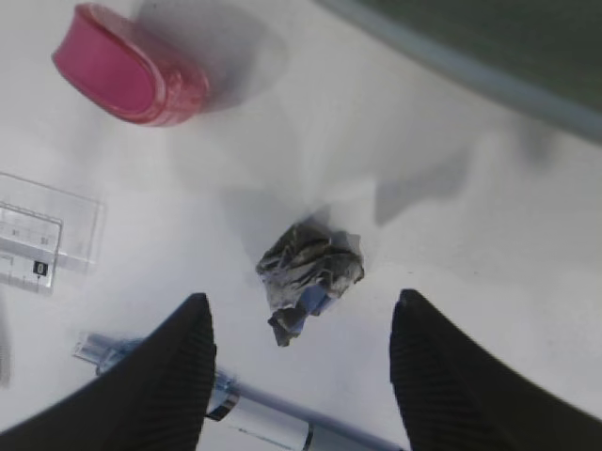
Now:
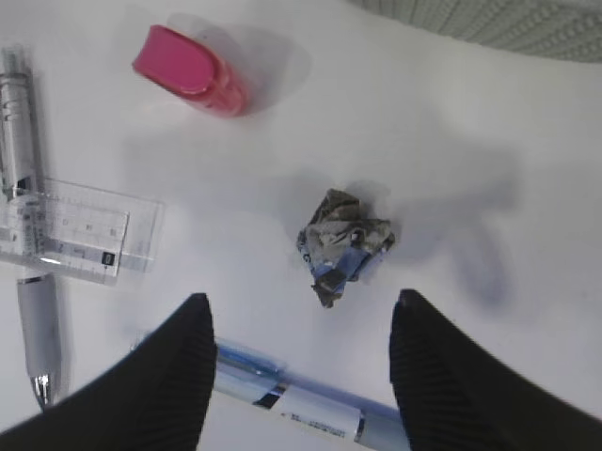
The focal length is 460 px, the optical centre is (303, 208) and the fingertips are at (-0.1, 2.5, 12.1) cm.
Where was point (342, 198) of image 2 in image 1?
[310, 236]
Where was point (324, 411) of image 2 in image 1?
[273, 425]
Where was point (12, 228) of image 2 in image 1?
out of view
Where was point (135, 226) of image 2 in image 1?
[73, 226]
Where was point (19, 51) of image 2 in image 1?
out of view
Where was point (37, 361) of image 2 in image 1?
out of view
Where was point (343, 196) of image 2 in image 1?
[311, 233]
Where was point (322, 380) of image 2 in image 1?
[273, 392]
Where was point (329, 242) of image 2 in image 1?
[291, 289]
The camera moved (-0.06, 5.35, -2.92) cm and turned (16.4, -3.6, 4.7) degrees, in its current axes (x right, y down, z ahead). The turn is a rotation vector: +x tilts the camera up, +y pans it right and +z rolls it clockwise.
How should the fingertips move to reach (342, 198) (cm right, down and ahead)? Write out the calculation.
Match in image 1: (310, 236)
Lens distortion: small
Corrected for the turn = (310, 236) rotated by (-16.4, 3.6, -4.7) degrees = (349, 373)
Shift in y = 373 - 198 = 175 px
Pixels from centre = 373 - 208 = 165 px
Depth = (focal length × move down - pixels from centre × move ahead) / shift = (460 × 5.35 - 165 × (-2.92)) / 175 = (2461 - (-481.8)) / 175 = 2942.8 / 175 = 16.8 cm
Right of the camera = (x - centre x) × depth / focal length = (342 - 303) × 16.8 / 460 = 1.4 cm
Down from the camera = (y - centre y) × depth / focal length = (198 - 208) × 16.8 / 460 = -0.4 cm
From the fingertips = (right, down, depth) - fingertips = (1.4, -0.4, 16.8) - (-0.1, 2.5, 12.1) = (1.5, -2.9, 4.7) cm
If I closed now, would that point be between the fingertips? no
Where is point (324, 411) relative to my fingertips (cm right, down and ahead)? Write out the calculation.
Match in image 1: (273, 425)
Lens distortion: small
Corrected for the turn = (273, 425) rotated by (-16.4, 3.6, -4.7) degrees = (327, 618)
Shift in y = 618 - 411 = 207 px
Pixels from centre = 618 - 208 = 410 px
Depth = (focal length × move down - pixels from centre × move ahead) / shift = (460 × 5.35 - 410 × (-2.92)) / 207 = (2461 - (-1197.2)) / 207 = 3658.2 / 207 = 17.7 cm
Right of the camera = (x - centre x) × depth / focal length = (324 - 303) × 17.7 / 460 = 0.8 cm
Down from the camera = (y - centre y) × depth / focal length = (411 - 208) × 17.7 / 460 = 7.8 cm
From the fingertips = (right, down, depth) - fingertips = (0.8, 7.8, 17.7) - (-0.1, 2.5, 12.1) = (0.9, 5.3, 5.6) cm
If I closed now, would that point be between the fingertips? no
